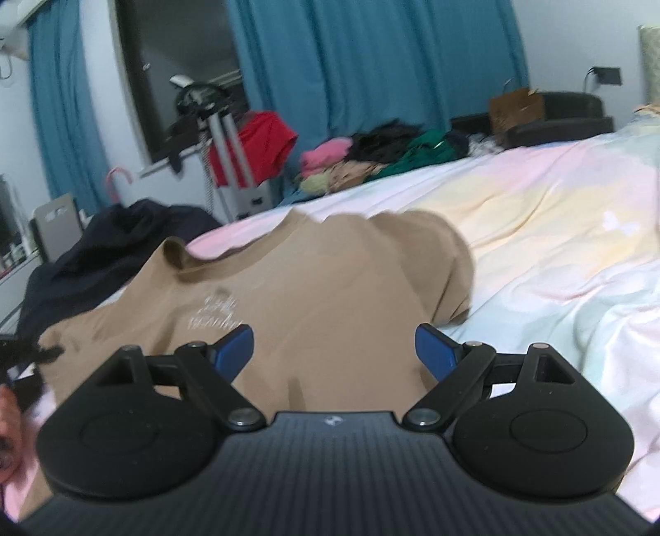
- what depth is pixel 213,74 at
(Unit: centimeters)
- About 141.3 centimeters.
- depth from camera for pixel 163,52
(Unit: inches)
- 51.5 inches from the camera.
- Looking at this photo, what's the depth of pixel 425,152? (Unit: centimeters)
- Maybe 111.3 centimeters.
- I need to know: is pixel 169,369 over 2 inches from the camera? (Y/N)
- Y
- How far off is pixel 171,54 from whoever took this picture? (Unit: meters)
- That's 1.324 meters.
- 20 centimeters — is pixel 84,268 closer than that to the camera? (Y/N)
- N
